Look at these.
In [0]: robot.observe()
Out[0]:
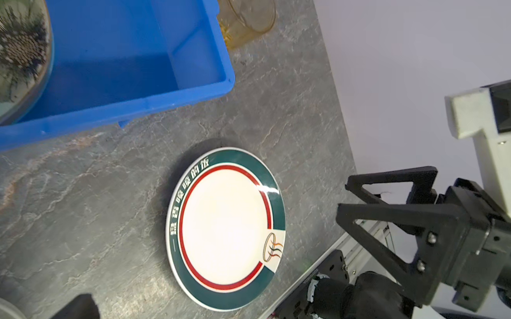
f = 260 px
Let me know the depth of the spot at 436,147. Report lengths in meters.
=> 0.573
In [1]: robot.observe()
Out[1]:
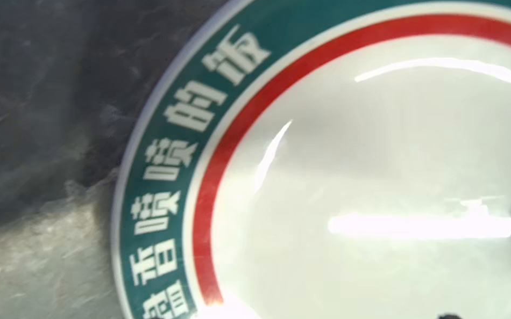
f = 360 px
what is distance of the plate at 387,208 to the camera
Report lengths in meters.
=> 0.129
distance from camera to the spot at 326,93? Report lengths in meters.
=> 0.111
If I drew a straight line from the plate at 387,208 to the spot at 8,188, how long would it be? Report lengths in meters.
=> 0.121
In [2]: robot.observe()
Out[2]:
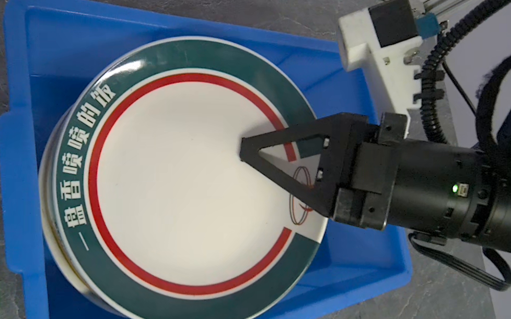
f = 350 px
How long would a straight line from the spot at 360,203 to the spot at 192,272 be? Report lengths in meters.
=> 0.121
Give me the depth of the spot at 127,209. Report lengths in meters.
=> 0.237
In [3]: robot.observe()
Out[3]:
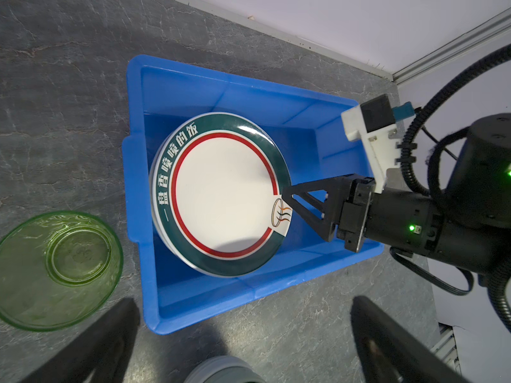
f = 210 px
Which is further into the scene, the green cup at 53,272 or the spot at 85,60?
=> spot at 85,60
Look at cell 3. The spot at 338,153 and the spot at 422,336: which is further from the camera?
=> spot at 422,336
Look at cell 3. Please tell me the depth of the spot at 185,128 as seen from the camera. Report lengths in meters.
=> 0.252
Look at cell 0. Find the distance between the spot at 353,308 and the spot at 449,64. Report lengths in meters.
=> 0.429
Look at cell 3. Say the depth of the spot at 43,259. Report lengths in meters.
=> 0.209
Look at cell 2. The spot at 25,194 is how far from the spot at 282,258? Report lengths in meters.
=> 0.186
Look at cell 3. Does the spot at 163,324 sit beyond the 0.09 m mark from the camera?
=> Yes.
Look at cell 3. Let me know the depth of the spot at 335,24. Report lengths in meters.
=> 0.491
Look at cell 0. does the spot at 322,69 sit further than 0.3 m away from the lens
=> Yes.
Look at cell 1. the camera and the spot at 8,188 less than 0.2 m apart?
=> Yes.
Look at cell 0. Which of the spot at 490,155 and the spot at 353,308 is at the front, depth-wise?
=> spot at 490,155
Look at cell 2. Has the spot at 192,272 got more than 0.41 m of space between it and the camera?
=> No.
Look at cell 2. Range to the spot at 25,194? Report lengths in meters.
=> 0.186
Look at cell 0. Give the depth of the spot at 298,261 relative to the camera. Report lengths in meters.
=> 0.468
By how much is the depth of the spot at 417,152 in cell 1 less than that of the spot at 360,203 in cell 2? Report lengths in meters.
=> 0.110
